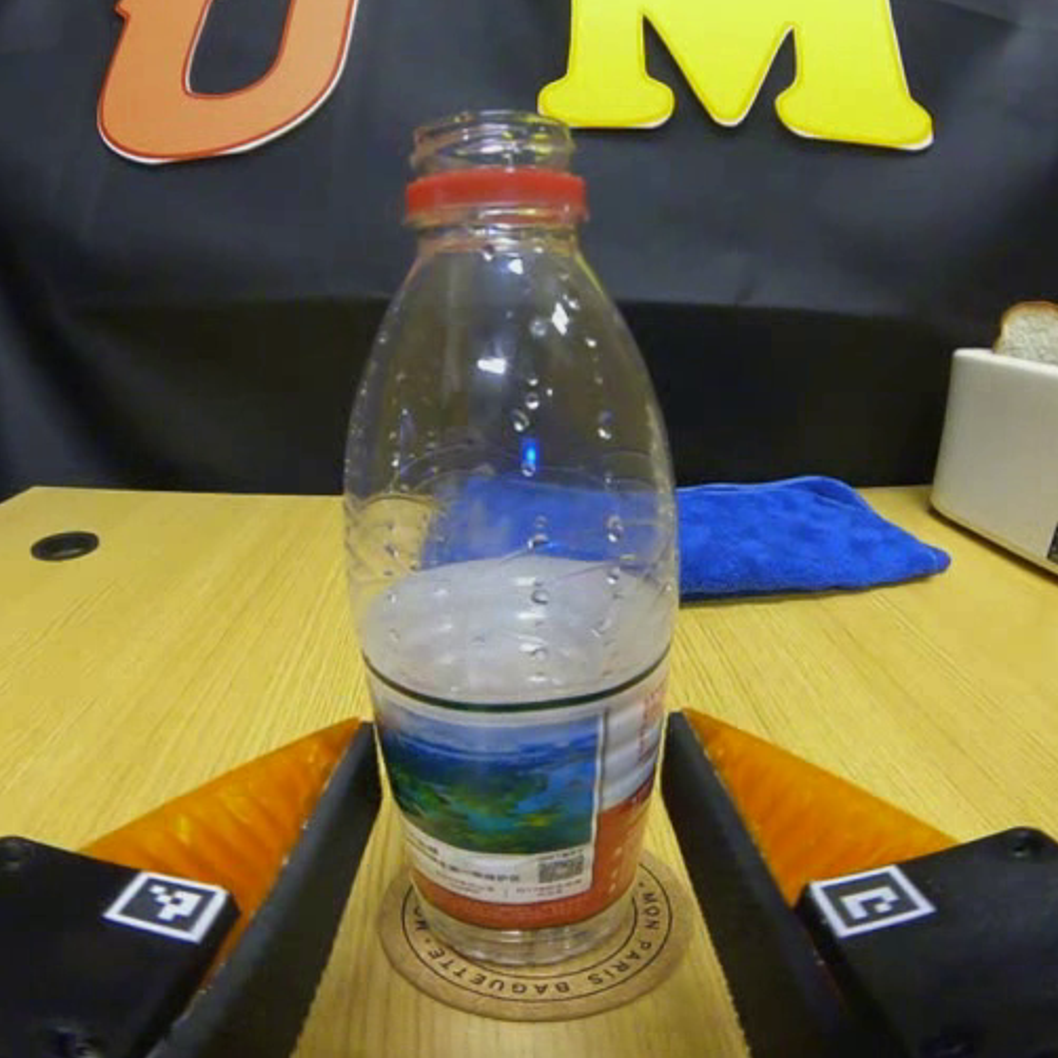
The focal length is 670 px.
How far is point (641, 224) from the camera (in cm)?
49.0
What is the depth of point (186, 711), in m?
0.24
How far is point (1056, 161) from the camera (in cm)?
47.0
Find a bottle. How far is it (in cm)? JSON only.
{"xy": [511, 477], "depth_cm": 9.8}
